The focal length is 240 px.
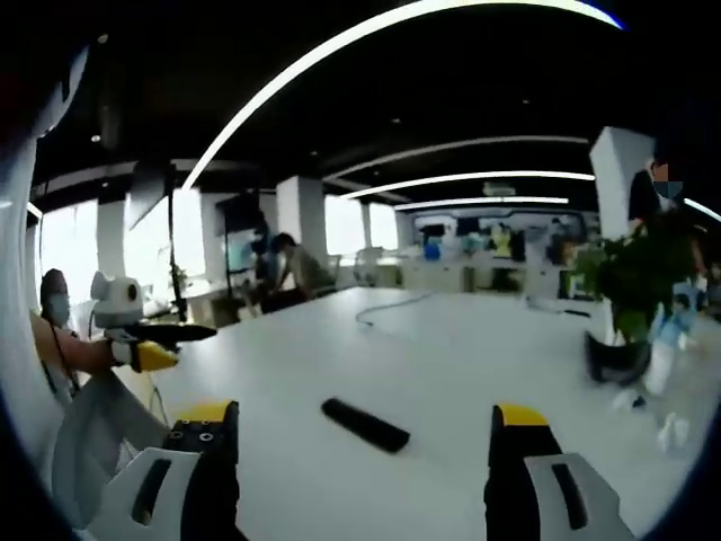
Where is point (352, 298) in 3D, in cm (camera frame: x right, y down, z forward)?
(-4.5, 4.0, 118.9)

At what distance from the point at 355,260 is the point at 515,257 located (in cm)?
215.9

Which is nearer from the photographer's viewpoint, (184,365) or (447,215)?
(184,365)

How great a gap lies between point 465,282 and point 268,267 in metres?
2.245

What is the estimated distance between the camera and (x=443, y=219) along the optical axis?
490.0cm

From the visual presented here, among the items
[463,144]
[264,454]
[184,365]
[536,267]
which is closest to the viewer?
[264,454]

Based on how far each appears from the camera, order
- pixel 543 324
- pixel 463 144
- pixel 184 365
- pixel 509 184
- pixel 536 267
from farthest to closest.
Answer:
1. pixel 509 184
2. pixel 463 144
3. pixel 536 267
4. pixel 543 324
5. pixel 184 365

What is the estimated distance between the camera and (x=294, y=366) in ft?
1.647

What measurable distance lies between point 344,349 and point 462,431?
366 millimetres

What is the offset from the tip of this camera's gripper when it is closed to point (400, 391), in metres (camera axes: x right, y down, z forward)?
(0.057, 0.122, 0.261)

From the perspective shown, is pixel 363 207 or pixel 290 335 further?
pixel 363 207

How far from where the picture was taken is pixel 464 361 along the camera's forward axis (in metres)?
0.464

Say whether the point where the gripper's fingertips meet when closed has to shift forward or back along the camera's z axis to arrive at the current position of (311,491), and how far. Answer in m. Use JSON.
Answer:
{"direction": "forward", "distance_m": 0.062}

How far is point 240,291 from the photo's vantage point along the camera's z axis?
7.053 feet

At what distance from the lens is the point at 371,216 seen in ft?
15.858

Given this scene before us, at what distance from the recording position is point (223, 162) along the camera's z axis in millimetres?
2794

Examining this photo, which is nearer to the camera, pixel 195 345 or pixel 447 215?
pixel 195 345

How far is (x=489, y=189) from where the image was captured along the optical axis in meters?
4.481

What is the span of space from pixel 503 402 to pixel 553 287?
233.1 centimetres

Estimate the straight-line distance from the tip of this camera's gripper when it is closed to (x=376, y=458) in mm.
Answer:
192

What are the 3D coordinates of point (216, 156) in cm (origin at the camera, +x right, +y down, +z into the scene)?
(-207.0, -192.7, 257.6)

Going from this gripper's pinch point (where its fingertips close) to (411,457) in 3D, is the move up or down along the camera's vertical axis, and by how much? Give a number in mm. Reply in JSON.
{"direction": "down", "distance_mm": 150}

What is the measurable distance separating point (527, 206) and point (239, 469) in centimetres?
575.8

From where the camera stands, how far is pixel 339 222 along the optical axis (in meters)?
4.704

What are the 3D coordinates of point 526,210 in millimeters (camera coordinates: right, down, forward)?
(3589, -1737, 4071)

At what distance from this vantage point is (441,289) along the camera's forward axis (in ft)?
8.454

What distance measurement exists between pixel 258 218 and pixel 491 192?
4.899m
